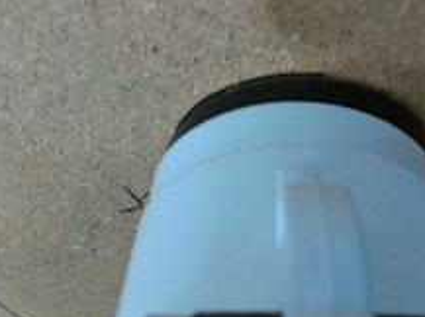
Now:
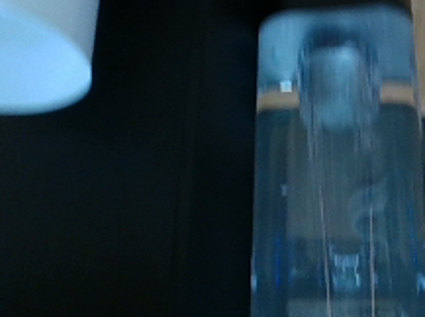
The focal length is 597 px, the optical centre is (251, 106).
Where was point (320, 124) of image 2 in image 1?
out of view
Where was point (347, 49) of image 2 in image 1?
out of view
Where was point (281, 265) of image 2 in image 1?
out of view
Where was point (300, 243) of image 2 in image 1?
out of view
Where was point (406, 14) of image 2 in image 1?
out of view
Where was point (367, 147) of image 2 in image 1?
out of view
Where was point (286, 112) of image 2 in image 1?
out of view
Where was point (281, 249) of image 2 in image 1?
out of view
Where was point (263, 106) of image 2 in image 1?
out of view
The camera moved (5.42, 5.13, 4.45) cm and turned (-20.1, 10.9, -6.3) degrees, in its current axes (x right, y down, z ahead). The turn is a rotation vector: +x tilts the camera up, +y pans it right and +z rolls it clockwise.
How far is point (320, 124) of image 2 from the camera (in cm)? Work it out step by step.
In image 1: out of view, so can't triangulate
Depth by eye: about 28.7 cm
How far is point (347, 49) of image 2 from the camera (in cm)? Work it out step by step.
In image 1: out of view, so can't triangulate
Depth by eye: about 29.5 cm
